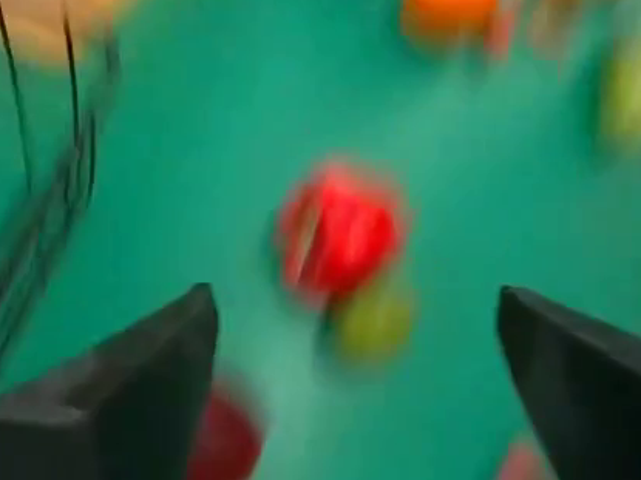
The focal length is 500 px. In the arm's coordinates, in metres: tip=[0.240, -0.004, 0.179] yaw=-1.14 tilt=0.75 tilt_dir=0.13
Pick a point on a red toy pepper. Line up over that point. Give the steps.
Red toy pepper: at (339, 221)
Going straight down, the gripper lands at: (245, 369)
Offset right in the picture ≈ 0.042 m
Offset up in the picture ≈ 0.075 m
Picture right, in the arm's axes = (cos(yaw), sin(yaw)) = (cos(-1.14), sin(-1.14)) = (0.418, -0.909)
Picture up, in the arm's axes = (-sin(yaw), cos(yaw)) = (0.909, 0.418)
Move = offset right × picture right + offset up × picture up = 0.042 × (0.418, -0.909) + 0.075 × (0.909, 0.418) = (0.086, -0.007) m
New position = tip + move = (0.240, -0.004) + (0.086, -0.007) = (0.326, -0.011) m
Distance to move = √(0.086² + (-0.007)²) = 0.086 m
Lined up to begin with (within 0.02 m)? 0.086 ≥ 0.02, so no
